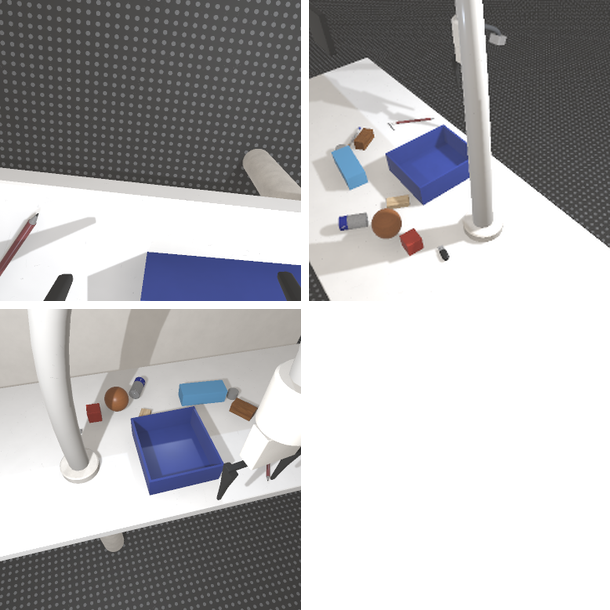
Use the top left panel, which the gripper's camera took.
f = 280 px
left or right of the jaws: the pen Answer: left
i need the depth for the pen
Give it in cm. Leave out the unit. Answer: 27.5
